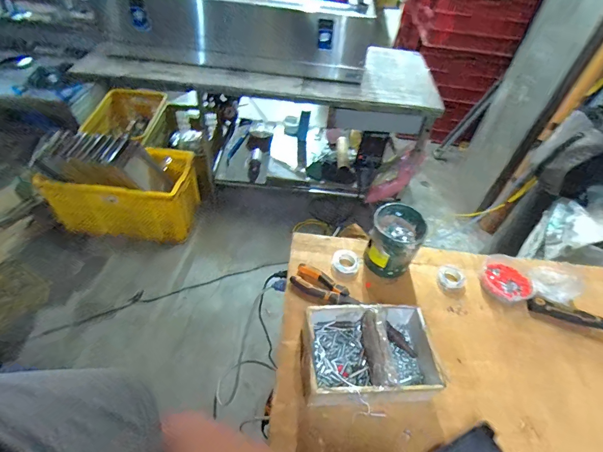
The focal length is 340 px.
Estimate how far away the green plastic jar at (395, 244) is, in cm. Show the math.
Edge pixels: (405, 204), (381, 277)
Physical span ≈ 16.8 cm
Span in pixels = √((405 − 381)² + (277 − 204)²) = 77 px
Distance from the camera = focal length × physical span ÷ span in pixels = 340 × 16.8 ÷ 77 = 74.2 cm
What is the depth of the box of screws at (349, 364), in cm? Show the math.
Edge pixels: (302, 374), (443, 374)
Physical span ≈ 25.0 cm
Span in pixels = 443 − 302 = 141 px
Distance from the camera = focal length × physical span ÷ span in pixels = 340 × 25.0 ÷ 141 = 60.3 cm
